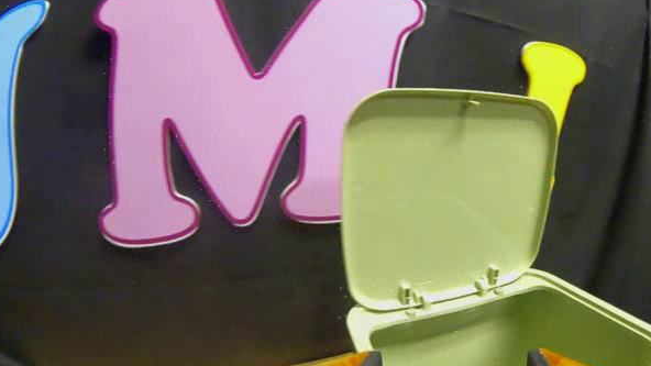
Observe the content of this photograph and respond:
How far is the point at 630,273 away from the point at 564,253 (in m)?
0.323

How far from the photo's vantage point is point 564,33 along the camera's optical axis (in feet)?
1.491

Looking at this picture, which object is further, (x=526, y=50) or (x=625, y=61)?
(x=625, y=61)

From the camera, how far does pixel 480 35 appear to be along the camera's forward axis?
406 mm

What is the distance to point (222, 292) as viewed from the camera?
1.279 ft

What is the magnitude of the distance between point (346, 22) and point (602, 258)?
0.863m

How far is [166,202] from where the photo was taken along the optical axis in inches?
13.36

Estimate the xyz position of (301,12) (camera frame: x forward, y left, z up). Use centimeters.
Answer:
(33.4, 4.0, 19.9)

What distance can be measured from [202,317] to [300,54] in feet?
1.163

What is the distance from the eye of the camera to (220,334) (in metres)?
0.412

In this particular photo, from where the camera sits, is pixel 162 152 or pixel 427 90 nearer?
pixel 427 90

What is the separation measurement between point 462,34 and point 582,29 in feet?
1.028

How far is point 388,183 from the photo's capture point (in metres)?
0.252

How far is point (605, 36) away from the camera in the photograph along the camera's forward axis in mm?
496

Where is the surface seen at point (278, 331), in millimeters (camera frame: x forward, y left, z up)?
(437, 77, -219)

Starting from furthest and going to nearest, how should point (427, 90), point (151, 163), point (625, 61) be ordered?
point (625, 61) → point (151, 163) → point (427, 90)

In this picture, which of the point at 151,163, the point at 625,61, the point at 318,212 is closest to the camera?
the point at 151,163

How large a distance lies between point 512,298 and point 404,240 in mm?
136

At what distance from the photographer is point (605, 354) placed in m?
0.189

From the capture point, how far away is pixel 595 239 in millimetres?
640

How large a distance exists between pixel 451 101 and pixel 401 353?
0.825ft

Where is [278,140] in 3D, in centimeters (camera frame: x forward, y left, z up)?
(36.8, 5.1, 5.0)

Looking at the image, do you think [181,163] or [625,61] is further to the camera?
[625,61]
